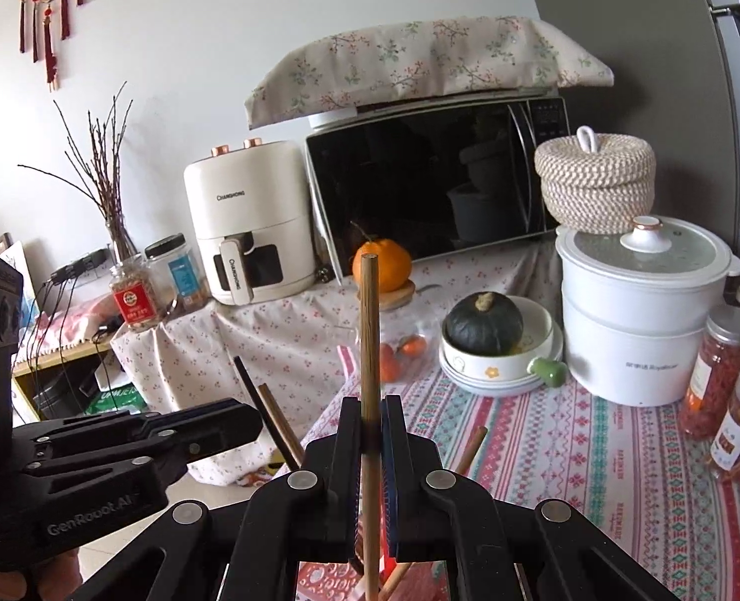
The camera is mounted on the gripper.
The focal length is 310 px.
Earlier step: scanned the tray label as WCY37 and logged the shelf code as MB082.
Which is the closer of the two, the spot at (313, 544) or the spot at (644, 529)? -> The spot at (313, 544).
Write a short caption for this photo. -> Robot gripper holding a wooden stick in a kitchen
the spot at (250, 268) or the spot at (448, 348) nearer to camera -> The spot at (448, 348).
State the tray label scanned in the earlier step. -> WCY37
Is the distance from the camera to the point near (321, 587) smaller than the distance from the camera to the spot at (444, 2)? -> Yes.
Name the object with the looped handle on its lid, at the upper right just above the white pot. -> A woven lidded basket
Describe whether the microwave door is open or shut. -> The microwave door is shut.
